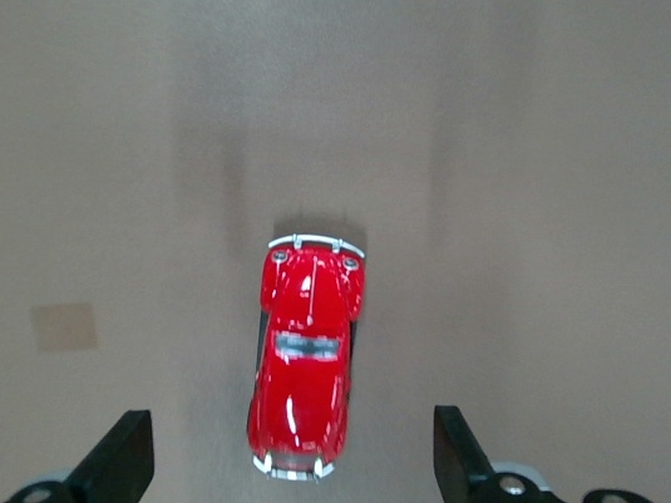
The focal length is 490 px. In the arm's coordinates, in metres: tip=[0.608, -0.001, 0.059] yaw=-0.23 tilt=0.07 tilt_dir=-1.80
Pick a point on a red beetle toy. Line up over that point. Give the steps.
Red beetle toy: pixel (304, 356)
Where the gripper would land: (301, 371)
Gap right in the image ≈ 0.002 m
Gap up in the image ≈ 0.007 m
Image right, in the arm's axes = (cos(yaw), sin(yaw)) = (cos(-0.23), sin(-0.23)) = (0.974, -0.228)
Image up, in the arm's axes = (-sin(yaw), cos(yaw)) = (0.228, 0.974)
Move = gap right · image right + gap up · image up = 0.002 · (0.974, -0.228) + 0.007 · (0.228, 0.974) = (0.004, 0.006) m
New position = tip + move = (0.608, -0.001) + (0.004, 0.006) = (0.612, 0.005) m
Length of the move = √(0.004² + 0.006²) = 0.007 m
Lined up to begin with (within 0.02 m)? 0.007 < 0.02, so yes
